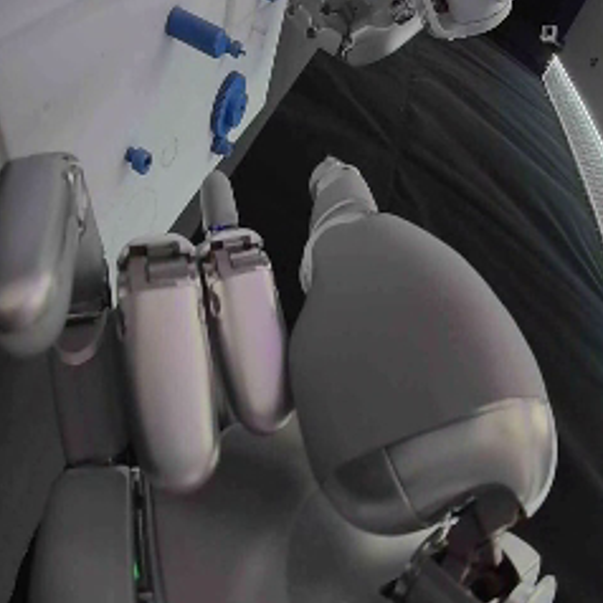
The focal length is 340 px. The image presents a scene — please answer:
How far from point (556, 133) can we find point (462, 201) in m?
1.474

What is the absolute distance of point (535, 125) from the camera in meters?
1.699

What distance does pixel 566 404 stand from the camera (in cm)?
88.6

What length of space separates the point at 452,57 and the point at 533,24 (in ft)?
4.278

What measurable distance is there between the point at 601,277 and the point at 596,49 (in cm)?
152.0

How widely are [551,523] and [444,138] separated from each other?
3.726ft

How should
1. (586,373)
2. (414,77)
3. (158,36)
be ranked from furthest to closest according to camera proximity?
(414,77) > (586,373) > (158,36)

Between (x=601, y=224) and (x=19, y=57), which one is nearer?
(x=19, y=57)

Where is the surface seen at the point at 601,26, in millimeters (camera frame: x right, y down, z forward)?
(2189, -1454, 1512)

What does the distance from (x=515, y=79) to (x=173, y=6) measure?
2.656 meters

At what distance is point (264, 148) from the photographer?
35.13 inches

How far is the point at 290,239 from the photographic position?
81.5cm

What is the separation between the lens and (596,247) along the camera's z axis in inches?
52.70

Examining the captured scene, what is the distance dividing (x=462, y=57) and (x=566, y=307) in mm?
1408

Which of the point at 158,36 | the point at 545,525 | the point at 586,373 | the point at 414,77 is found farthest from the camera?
the point at 414,77

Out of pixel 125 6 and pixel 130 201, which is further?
pixel 130 201

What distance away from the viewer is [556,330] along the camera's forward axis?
99.7cm

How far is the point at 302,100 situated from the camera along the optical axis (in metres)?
1.025

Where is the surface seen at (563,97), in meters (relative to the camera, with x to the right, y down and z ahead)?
(1.996, -1.134, 1.907)

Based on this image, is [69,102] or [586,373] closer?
[69,102]

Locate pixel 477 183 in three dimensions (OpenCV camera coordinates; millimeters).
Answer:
(678, -341, 1174)

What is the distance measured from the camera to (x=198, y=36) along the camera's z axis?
17.0cm

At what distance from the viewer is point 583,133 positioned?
164.6 centimetres
